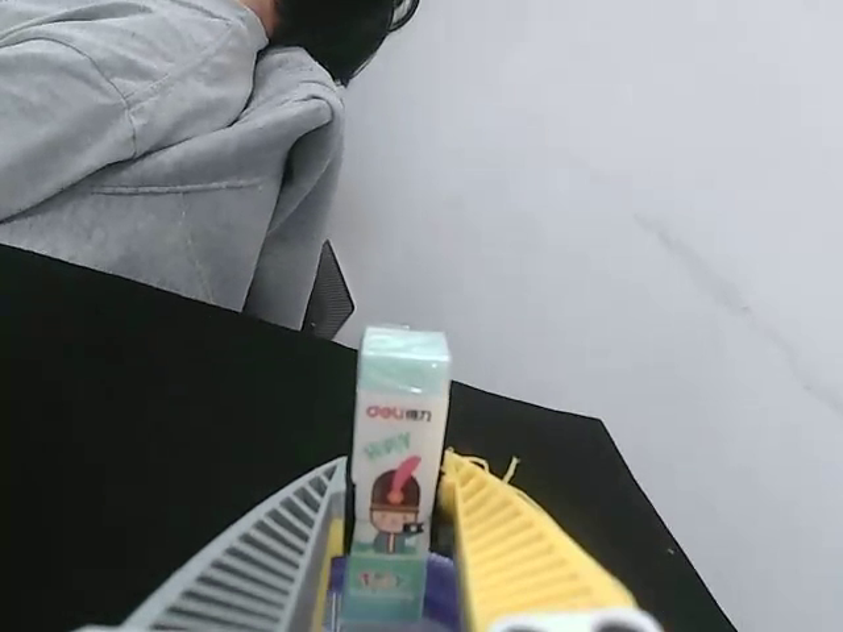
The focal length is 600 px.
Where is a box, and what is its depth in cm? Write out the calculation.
Pixel: (398, 462)
Endpoints: (350, 477), (437, 484)
Span in the image = sqrt((437 - 350)^2 + (484 - 477)^2) = 87 px
Physical span: about 1.7 cm
Depth = focal length * physical span / span in the image = 600 * 1.7 / 87 = 11.7 cm
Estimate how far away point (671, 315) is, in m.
0.702
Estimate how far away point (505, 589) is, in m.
0.085
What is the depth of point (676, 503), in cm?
65.9
